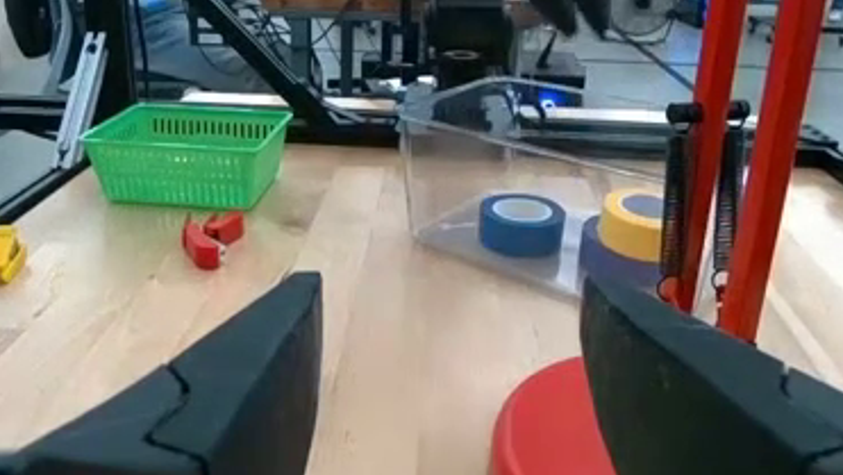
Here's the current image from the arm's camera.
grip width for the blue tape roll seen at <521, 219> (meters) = 0.056
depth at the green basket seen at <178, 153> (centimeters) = 57.9
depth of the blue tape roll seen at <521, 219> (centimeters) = 51.2
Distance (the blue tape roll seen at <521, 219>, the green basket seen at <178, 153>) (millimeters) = 271
